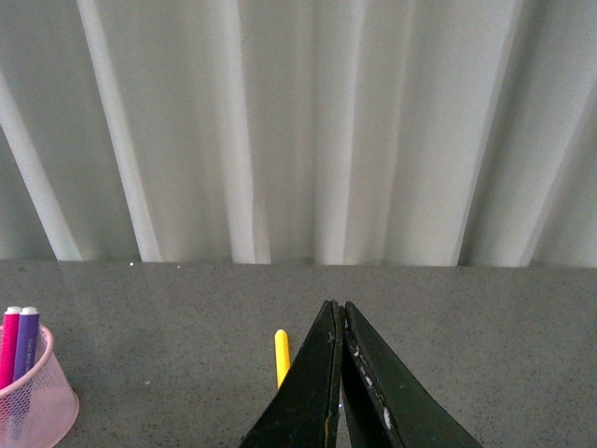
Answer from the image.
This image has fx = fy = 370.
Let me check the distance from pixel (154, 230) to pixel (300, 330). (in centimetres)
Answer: 29 centimetres
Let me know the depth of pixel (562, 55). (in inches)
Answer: 18 inches
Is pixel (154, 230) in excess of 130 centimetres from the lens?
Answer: No
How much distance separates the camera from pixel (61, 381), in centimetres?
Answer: 36 centimetres
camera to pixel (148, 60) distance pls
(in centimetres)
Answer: 48 centimetres
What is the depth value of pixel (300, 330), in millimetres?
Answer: 486 millimetres
